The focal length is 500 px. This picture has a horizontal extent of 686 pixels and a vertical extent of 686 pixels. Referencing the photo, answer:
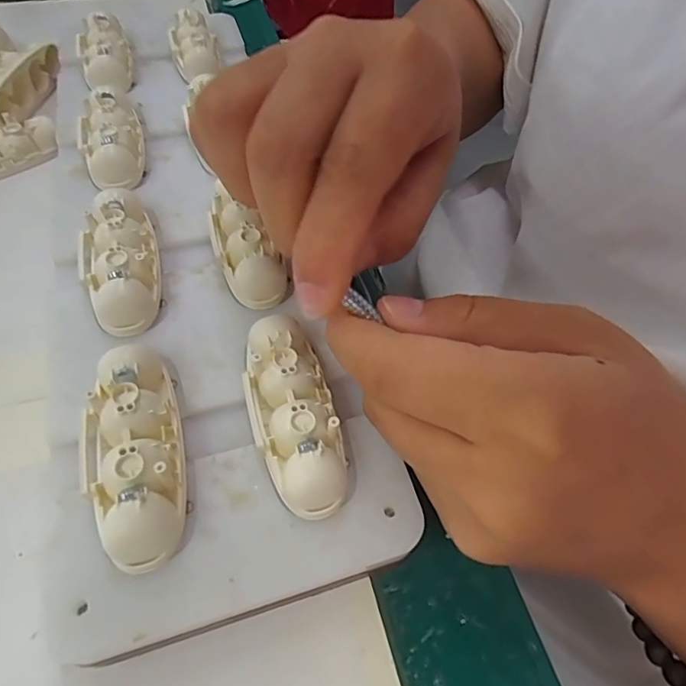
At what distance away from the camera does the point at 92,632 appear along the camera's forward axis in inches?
4.99

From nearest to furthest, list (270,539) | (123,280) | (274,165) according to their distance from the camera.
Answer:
(274,165)
(270,539)
(123,280)

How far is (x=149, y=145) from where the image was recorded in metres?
0.229

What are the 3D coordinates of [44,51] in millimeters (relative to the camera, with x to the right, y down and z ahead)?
(-159, -155, 255)

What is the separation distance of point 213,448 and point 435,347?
0.255 ft

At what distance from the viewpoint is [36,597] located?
14.7 centimetres

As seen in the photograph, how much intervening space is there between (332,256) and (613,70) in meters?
0.126

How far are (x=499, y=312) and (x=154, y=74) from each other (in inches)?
9.03

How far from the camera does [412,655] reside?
14.7 cm

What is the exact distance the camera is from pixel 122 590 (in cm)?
13.1

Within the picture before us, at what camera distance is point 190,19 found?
0.262m

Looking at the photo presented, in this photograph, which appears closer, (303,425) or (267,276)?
(303,425)

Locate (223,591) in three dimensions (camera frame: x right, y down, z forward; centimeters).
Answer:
(-3.0, 6.2, 13.3)

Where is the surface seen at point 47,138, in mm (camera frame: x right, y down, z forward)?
(-146, -102, 241)

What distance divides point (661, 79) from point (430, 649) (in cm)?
18.5

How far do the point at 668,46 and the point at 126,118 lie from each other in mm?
211

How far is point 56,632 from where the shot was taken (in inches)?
5.00

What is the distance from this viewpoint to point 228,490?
147mm

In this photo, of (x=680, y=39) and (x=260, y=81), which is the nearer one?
(x=260, y=81)

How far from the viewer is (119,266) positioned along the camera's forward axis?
16.7 cm

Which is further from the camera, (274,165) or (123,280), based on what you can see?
(123,280)

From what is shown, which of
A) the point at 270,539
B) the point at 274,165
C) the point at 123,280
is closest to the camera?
the point at 274,165

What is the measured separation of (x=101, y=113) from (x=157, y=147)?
0.026 metres
